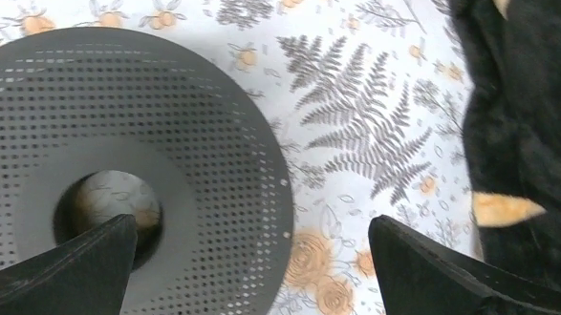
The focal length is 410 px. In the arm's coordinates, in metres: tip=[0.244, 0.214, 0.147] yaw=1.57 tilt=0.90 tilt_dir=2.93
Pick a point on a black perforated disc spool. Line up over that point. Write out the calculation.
Black perforated disc spool: pixel (85, 101)
Spot straight below the gripper: (216, 207)
Error right in the picture ≈ -0.066 m
Error up in the picture ≈ 0.055 m
Picture right, in the arm's axes = (cos(yaw), sin(yaw)) = (cos(1.57), sin(1.57)) = (0.001, 1.000)
Picture up, in the arm's axes = (-sin(yaw), cos(yaw)) = (-1.000, 0.001)
Move = error right × picture right + error up × picture up = -0.066 × (0.001, 1.000) + 0.055 × (-1.000, 0.001) = (-0.055, -0.066) m
Target = tip + move = (0.244, 0.214) + (-0.055, -0.066) = (0.189, 0.148) m
Length of the move = √((-0.055)² + (-0.066)²) = 0.086 m
Lined up before moving (within 0.02 m)? 0.086 ≥ 0.02, so no
